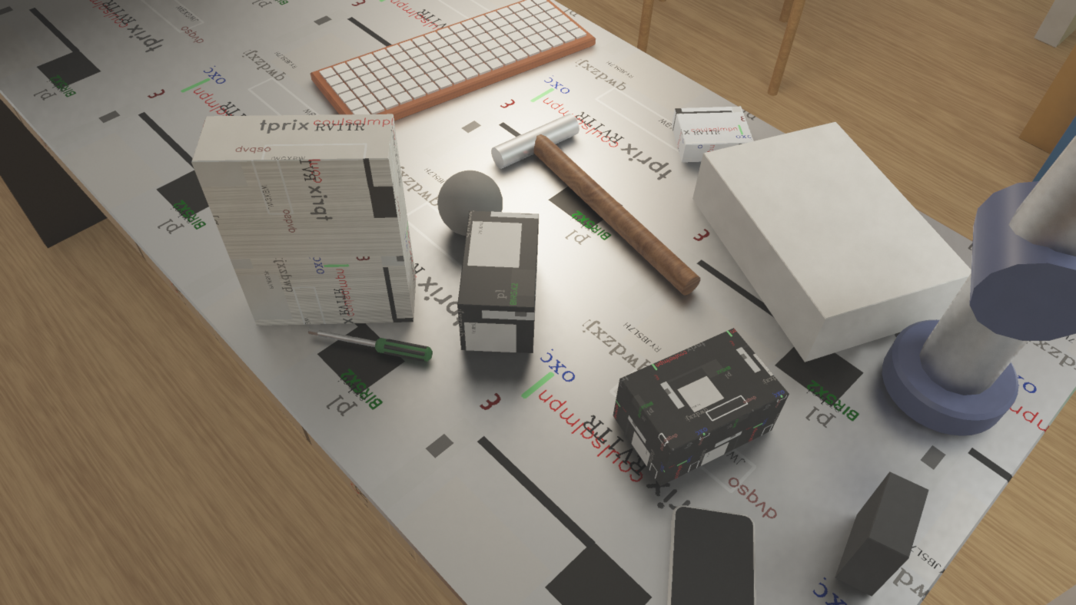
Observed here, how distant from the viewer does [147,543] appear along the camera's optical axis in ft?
4.74

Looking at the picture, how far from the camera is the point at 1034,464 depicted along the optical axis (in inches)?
62.46

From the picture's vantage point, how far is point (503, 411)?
0.76 meters

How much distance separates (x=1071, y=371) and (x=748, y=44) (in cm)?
184.8

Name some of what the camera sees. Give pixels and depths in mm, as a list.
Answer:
- keyboard (452, 60): 1067 mm

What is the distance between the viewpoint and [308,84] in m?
1.05

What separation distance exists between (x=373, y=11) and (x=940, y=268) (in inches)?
32.16

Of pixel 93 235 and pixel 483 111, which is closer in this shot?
pixel 483 111

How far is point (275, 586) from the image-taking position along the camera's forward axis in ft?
4.60

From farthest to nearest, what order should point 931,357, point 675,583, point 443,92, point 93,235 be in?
1. point 93,235
2. point 443,92
3. point 931,357
4. point 675,583

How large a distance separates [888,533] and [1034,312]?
202 millimetres

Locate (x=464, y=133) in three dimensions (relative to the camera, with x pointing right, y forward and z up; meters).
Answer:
(-0.089, 1.002, 0.205)

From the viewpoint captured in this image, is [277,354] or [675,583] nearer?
[675,583]

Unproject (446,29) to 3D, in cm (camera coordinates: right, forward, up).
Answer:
(-12.4, 111.1, 36.9)

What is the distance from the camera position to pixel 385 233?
2.356 feet

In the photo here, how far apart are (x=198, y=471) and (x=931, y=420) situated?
1282 millimetres

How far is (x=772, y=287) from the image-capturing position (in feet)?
2.70

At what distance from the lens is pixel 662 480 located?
70.5cm
